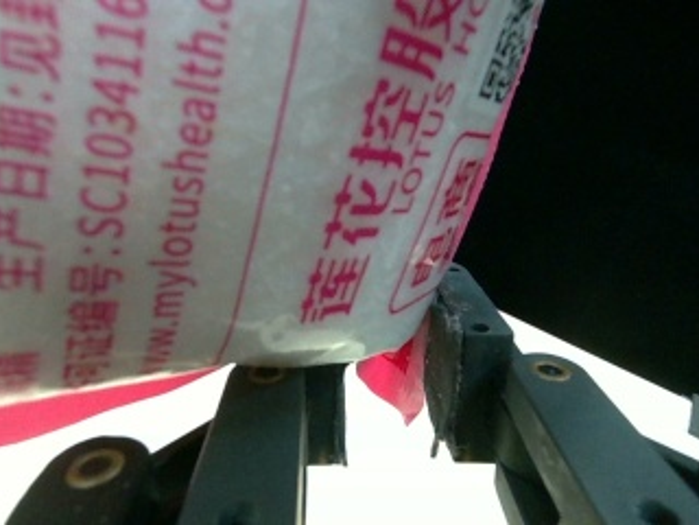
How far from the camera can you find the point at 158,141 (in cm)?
4.7

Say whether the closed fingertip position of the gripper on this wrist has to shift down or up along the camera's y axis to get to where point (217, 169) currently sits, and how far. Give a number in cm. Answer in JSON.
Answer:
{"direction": "up", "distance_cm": 1.7}

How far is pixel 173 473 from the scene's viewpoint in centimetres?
6.3

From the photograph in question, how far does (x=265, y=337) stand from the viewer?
65mm

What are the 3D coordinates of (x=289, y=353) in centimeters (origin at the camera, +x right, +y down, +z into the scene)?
(-0.9, 1.3, 6.8)

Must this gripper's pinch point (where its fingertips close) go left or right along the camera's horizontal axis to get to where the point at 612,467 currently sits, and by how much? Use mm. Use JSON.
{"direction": "right", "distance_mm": 22}

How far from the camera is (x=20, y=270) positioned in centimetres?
4.8

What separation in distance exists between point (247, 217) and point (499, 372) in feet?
0.158

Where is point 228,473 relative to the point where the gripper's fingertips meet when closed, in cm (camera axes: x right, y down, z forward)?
(-2.1, 1.6, -6.1)

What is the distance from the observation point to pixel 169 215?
5.1 cm

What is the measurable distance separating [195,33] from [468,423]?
69mm

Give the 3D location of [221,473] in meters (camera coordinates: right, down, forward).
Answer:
(-0.014, 0.024, 0.053)

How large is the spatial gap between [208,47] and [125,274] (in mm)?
26

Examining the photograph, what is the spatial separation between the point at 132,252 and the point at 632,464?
0.061m

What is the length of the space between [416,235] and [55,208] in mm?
44

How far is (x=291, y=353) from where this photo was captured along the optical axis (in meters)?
0.069

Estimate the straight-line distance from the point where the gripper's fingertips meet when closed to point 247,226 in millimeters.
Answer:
63

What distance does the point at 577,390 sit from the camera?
0.068 meters

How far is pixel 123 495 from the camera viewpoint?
53 millimetres

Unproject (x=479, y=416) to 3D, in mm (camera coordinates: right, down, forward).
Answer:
(22, 26, 80)

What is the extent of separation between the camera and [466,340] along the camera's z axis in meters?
0.075
